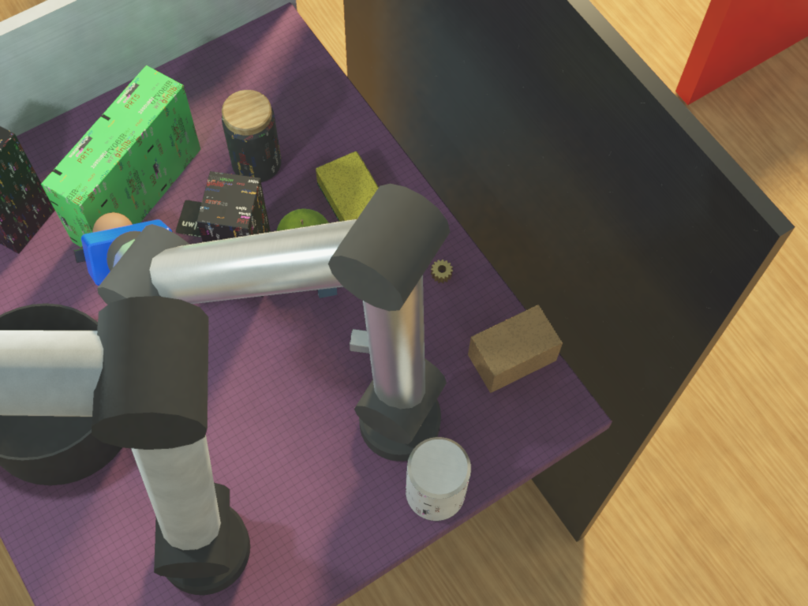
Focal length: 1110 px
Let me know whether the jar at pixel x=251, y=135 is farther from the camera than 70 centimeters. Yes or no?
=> Yes
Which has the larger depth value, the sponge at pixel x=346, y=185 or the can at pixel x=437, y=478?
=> The sponge
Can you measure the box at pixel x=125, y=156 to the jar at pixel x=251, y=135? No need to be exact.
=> 17 centimeters
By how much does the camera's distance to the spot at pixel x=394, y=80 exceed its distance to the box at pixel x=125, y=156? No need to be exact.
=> 38 centimeters
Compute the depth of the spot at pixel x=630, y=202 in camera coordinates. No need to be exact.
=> 132 centimeters
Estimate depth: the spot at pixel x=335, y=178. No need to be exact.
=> 154 centimeters
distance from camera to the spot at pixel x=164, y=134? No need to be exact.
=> 148 centimeters
